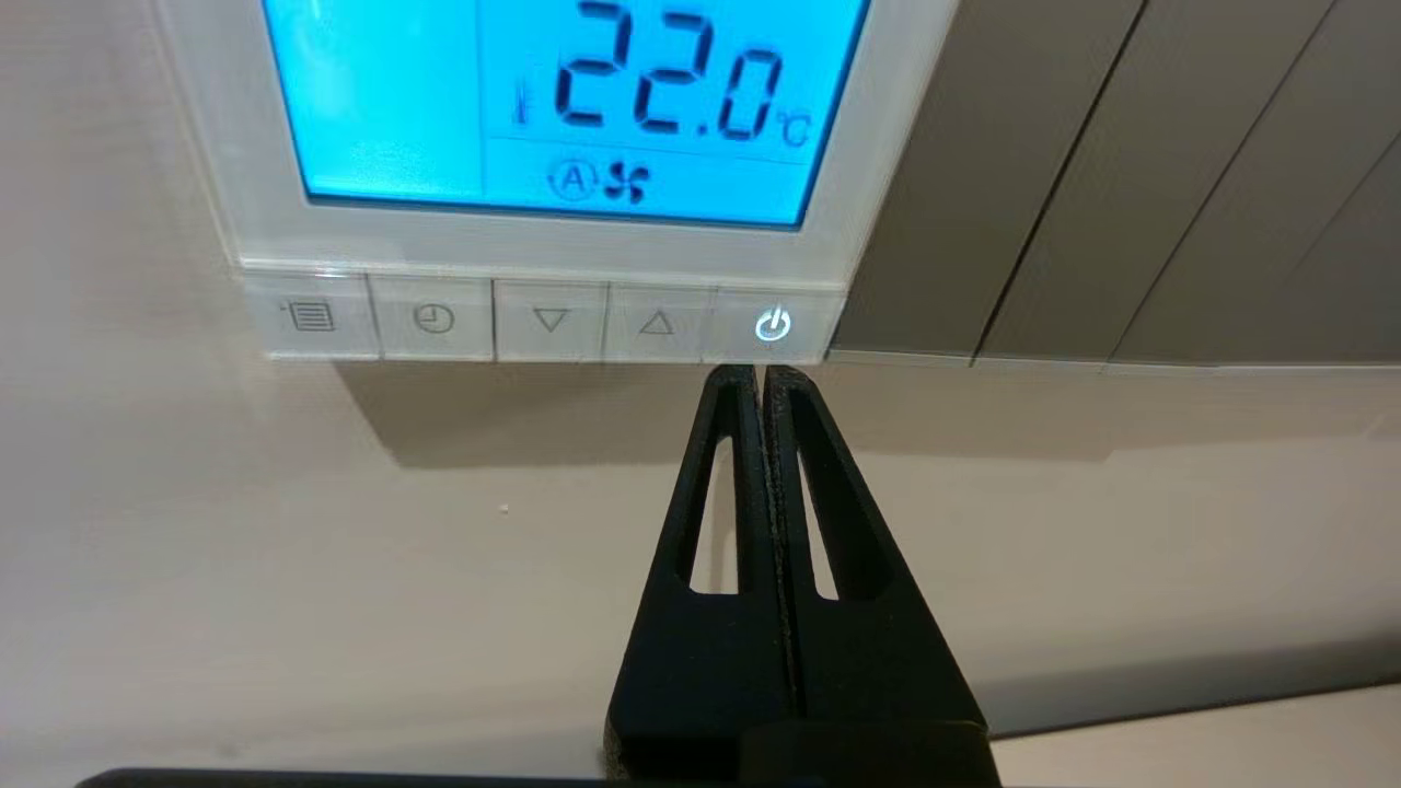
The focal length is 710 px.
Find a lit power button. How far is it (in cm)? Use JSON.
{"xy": [772, 325], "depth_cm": 11.6}
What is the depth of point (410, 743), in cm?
23.1
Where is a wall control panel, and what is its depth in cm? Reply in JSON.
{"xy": [547, 246], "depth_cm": 10.0}
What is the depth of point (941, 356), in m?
0.131
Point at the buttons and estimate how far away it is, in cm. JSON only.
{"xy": [547, 322], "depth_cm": 10.7}
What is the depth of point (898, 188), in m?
0.106
